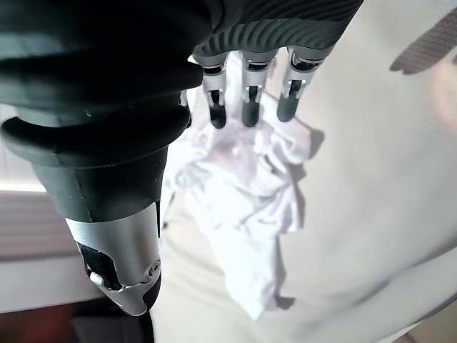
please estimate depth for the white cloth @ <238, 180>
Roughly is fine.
about 27 cm
